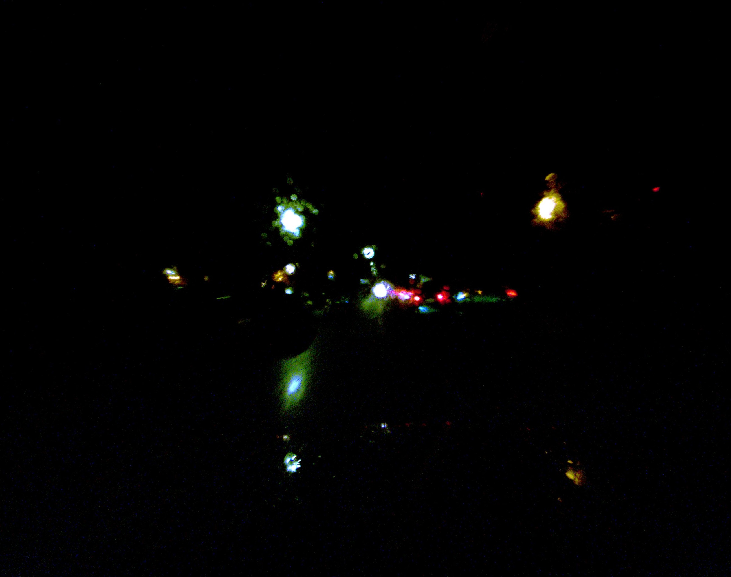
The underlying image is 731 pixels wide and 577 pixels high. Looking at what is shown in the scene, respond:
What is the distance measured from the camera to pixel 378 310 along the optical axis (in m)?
18.6

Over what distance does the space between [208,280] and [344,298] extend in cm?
4870

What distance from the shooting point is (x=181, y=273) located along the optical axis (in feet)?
193

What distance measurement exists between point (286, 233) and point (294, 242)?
3.91 m

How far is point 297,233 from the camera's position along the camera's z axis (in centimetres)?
5900

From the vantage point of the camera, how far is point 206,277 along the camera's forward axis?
194 feet

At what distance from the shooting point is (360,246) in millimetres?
56587

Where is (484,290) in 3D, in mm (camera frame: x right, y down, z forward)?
(10685, -45, 23387)

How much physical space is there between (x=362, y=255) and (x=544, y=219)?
33.4 meters

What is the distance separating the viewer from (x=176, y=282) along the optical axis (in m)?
59.0

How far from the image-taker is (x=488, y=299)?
72.3 feet

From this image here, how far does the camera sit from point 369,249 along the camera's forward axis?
56.3 meters

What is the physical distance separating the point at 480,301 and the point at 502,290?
6.76ft

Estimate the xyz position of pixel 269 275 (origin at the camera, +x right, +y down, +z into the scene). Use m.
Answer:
(-21.82, -3.45, 57.42)

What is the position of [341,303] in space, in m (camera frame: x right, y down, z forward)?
(-2.39, 1.16, 24.34)

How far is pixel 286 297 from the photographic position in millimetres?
9322
